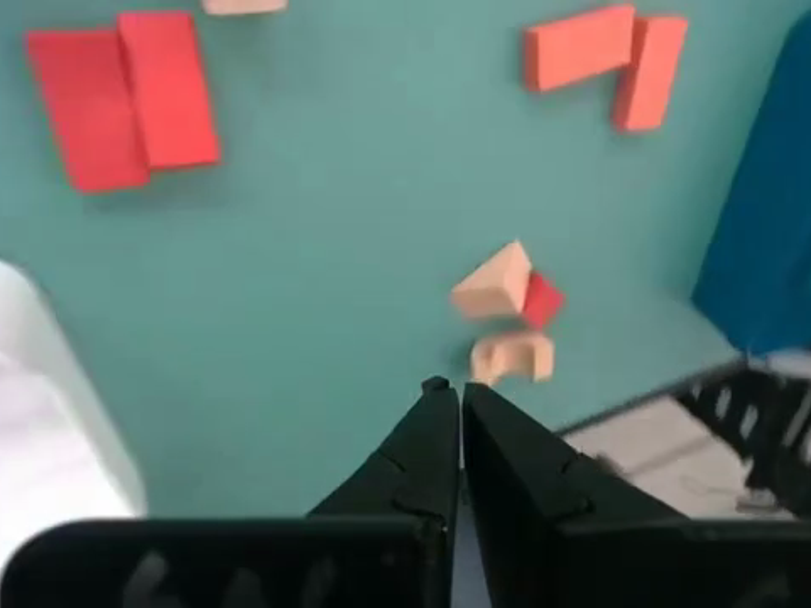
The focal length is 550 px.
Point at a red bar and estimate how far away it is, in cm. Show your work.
Position in the image: (78, 66)
Edges: (49, 117), (128, 99)
Apparent size = sqrt((128 - 49)^2 + (117 - 99)^2) = 81 px
Real size ≈ 3.0 cm
Distance = focal length * real size / apparent size = 550 * 3.0 / 81 = 20.4 cm
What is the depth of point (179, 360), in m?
0.30
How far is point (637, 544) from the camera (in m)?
0.04
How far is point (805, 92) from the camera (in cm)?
35.4
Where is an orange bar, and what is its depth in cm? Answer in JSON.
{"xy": [646, 85], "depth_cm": 31.6}
